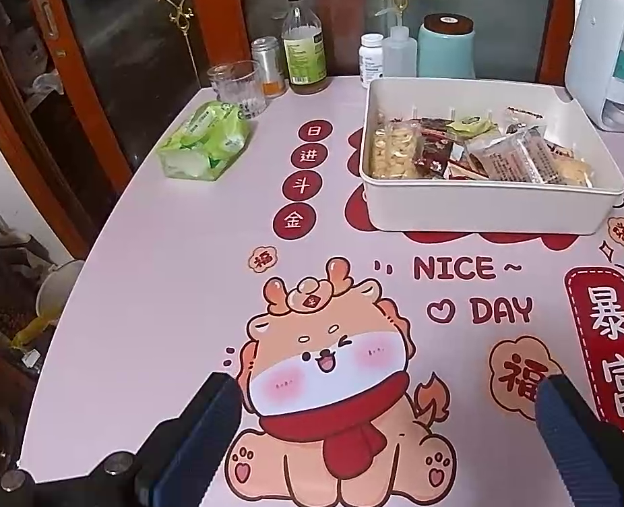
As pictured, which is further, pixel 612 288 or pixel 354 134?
pixel 354 134

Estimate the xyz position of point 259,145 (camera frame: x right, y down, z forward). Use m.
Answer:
(-0.089, -0.174, 0.654)

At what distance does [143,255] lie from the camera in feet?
1.761

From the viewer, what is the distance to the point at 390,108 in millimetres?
606

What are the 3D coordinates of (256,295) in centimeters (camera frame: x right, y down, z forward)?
(-6.3, 4.7, 46.5)

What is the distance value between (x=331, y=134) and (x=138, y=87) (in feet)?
1.940

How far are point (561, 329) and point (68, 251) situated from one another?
5.033ft

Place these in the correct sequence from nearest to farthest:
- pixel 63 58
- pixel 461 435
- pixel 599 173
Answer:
pixel 461 435, pixel 599 173, pixel 63 58

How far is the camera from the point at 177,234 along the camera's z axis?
1.801 feet

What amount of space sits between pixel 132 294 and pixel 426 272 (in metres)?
0.363

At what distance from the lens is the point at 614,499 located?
5.4 centimetres

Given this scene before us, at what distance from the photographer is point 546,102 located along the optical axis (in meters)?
0.542

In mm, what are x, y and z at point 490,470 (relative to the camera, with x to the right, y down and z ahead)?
(149, 190, 301)

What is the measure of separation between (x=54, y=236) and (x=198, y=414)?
151.6 cm

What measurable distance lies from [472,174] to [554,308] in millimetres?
193

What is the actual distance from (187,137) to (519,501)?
2.038 ft

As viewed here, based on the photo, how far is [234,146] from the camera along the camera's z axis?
63.3 centimetres

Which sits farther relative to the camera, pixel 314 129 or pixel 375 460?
pixel 314 129

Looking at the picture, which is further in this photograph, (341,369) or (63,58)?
(63,58)

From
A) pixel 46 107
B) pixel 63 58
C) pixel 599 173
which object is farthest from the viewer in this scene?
pixel 46 107

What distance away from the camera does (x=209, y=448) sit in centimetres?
9.4

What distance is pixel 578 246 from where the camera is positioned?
435 mm

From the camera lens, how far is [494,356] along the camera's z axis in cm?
37.0
